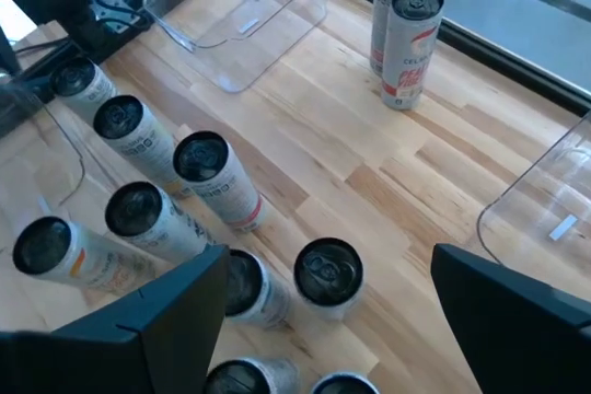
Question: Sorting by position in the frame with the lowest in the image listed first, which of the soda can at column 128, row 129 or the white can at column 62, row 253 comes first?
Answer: The white can

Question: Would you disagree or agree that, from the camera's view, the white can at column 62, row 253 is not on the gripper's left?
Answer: Disagree

